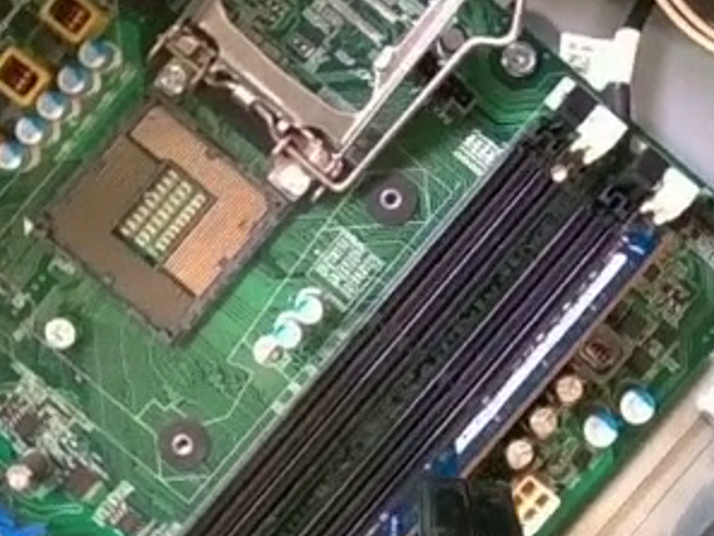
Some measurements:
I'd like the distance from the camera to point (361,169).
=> 0.209m from the camera.
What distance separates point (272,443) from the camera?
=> It's about 0.217m away.
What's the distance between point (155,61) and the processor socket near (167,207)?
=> Somewhere around 0.033m.
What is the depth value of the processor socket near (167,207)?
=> Looks like 0.219m.
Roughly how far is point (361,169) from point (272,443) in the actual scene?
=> I get 0.065m.
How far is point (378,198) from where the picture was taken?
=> The depth is 0.217m.
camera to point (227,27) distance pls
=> It's roughly 0.207m from the lens.
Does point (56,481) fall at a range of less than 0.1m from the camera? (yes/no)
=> no
